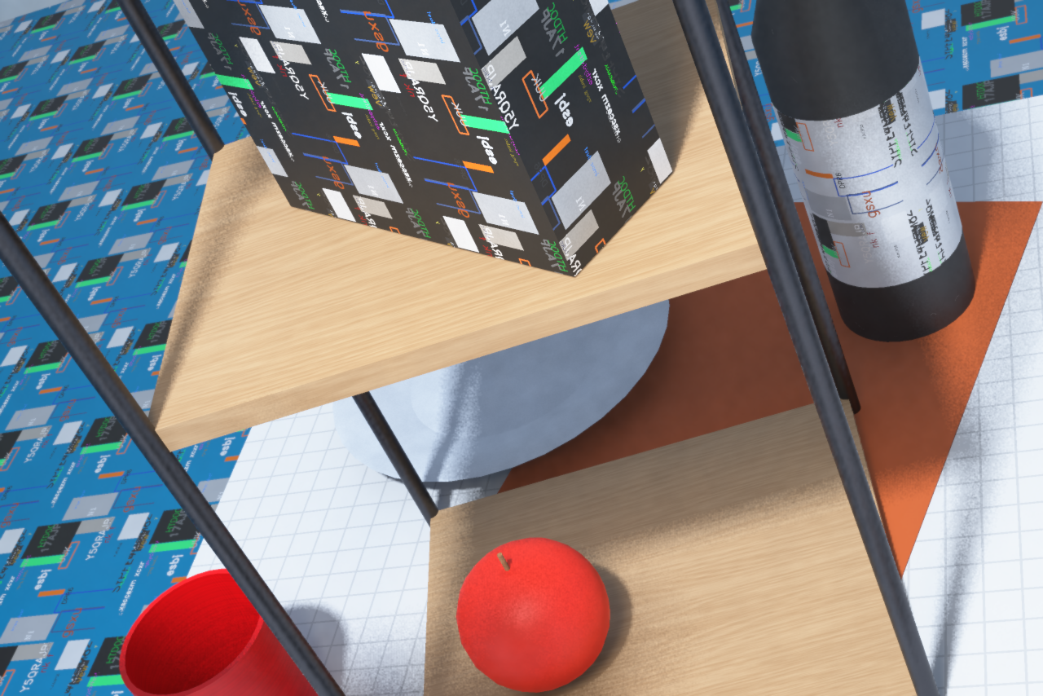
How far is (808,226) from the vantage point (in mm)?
970

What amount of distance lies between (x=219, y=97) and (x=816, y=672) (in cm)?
254.8

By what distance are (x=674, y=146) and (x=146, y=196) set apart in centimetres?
240.5

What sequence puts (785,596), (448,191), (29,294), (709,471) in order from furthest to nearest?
(709,471) → (785,596) → (448,191) → (29,294)

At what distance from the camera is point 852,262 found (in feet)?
2.753

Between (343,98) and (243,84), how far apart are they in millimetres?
63

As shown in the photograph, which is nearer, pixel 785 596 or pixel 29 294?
pixel 29 294

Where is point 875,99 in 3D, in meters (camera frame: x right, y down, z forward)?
(0.172, -0.120, 0.770)

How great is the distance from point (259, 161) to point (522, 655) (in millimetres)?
252

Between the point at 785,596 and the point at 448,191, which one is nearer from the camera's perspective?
the point at 448,191

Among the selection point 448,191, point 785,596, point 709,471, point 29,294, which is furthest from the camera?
point 709,471

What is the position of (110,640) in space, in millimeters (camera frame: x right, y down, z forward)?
(-516, 368, 1995)

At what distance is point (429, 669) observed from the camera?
2.618 ft

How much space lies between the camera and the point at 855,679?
0.700 meters

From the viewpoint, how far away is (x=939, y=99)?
86.80 inches

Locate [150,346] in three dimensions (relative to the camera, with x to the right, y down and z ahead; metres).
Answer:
(-0.580, -0.002, 2.484)

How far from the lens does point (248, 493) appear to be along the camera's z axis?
0.979 meters

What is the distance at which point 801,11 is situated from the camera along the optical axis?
2.463 ft

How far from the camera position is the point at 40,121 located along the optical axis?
3307 millimetres

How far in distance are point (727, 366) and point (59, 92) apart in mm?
2775

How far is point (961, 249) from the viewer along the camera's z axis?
2.789 ft

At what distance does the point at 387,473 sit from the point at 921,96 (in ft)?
1.187
